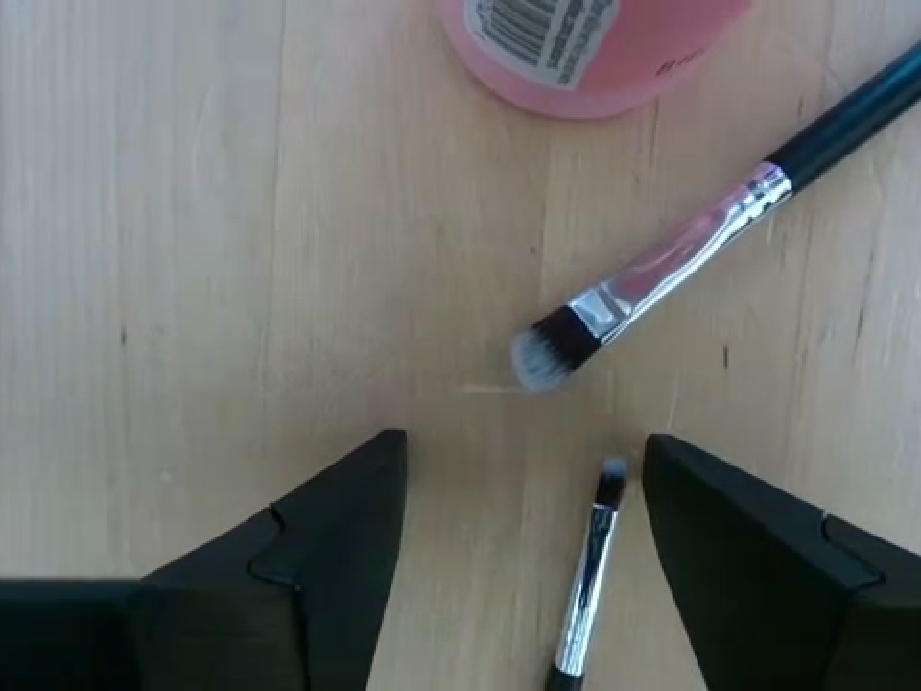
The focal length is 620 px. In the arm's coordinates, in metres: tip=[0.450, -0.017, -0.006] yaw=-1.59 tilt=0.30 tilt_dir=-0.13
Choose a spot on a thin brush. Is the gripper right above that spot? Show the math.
Thin brush: pixel (582, 327)
Spot straight below the gripper: (523, 460)
Offset right in the image: about 0.009 m
Offset up in the image: about 0.024 m
Image right, in the arm's axes = (cos(yaw), sin(yaw)) = (cos(-1.59), sin(-1.59)) = (-0.019, -1.000)
Image up, in the arm's axes = (-sin(yaw), cos(yaw)) = (1.000, -0.019)
Move = offset right * image right + offset up * image up = 0.009 * (-0.019, -1.000) + 0.024 * (1.000, -0.019) = (0.024, -0.009) m
Goal = tip + move = (0.450, -0.017) + (0.024, -0.009) = (0.474, -0.026) m
Distance to move = sqrt(0.024^2 + (-0.009)^2) = 0.026 m
Lined up (within 0.02 m)? 0.026 >= 0.02, so no
